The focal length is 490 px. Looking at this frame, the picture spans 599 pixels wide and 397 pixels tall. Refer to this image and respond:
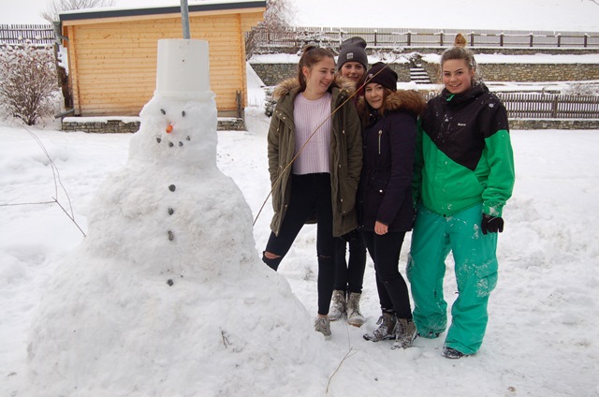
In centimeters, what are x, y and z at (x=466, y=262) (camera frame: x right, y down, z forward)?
(119, 46, 349)

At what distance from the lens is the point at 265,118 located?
1662 centimetres

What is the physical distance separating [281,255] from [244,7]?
12396mm

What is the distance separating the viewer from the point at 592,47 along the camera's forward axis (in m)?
32.0

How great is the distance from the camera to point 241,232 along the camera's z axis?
2.68 m

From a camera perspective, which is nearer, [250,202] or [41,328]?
[41,328]

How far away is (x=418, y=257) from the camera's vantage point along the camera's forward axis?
376cm

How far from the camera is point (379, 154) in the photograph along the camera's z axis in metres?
3.50

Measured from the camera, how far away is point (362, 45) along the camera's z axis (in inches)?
162

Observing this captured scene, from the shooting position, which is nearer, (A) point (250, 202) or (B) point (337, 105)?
(B) point (337, 105)

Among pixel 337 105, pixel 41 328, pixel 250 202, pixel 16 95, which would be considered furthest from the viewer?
pixel 16 95

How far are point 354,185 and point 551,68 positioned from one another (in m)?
29.0

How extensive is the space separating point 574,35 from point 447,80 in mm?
36227

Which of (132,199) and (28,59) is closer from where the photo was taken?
(132,199)

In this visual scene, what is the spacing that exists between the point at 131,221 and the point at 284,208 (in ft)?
4.26

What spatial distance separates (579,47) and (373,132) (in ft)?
113

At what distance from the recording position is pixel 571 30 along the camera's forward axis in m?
41.4

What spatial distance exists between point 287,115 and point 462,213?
143 cm

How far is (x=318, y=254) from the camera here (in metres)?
3.76

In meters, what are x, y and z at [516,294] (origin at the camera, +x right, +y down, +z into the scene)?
(2.02, 0.89, 4.58)

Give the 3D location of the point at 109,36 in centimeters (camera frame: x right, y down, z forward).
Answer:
(-555, -475, 1438)

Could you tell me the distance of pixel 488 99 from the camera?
11.0ft

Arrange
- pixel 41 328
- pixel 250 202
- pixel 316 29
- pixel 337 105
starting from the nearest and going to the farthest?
1. pixel 41 328
2. pixel 337 105
3. pixel 250 202
4. pixel 316 29
